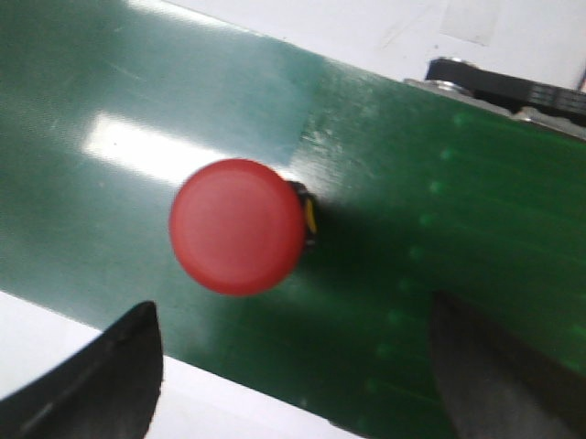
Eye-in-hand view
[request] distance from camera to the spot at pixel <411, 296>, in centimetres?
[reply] 19.5
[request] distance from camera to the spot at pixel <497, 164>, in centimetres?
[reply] 19.4
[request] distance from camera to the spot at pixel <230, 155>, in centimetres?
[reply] 20.0
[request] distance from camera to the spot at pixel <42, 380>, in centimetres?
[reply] 7.8
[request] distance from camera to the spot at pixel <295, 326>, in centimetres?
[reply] 19.7
